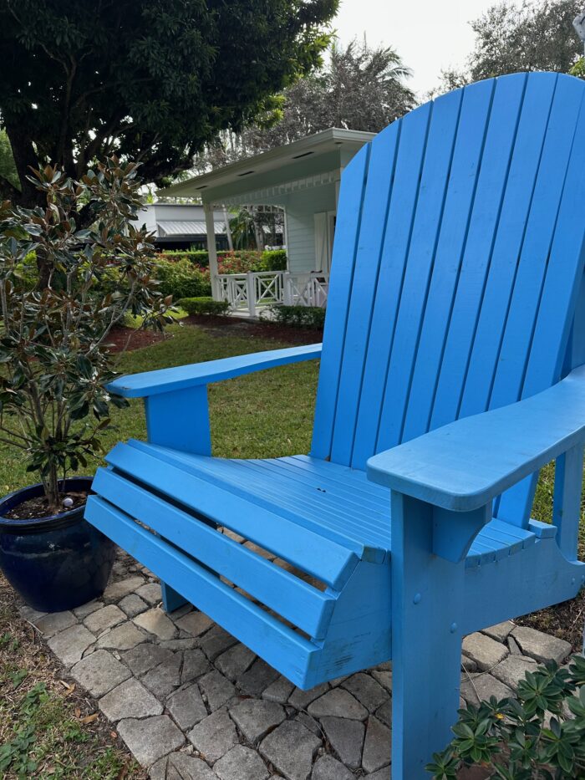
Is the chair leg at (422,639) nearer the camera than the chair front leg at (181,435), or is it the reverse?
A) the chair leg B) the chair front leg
A
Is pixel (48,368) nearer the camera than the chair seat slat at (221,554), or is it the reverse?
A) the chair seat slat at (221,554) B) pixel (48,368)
A
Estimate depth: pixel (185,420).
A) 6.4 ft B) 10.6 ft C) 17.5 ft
B
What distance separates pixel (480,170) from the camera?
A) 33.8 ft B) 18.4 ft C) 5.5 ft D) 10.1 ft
D
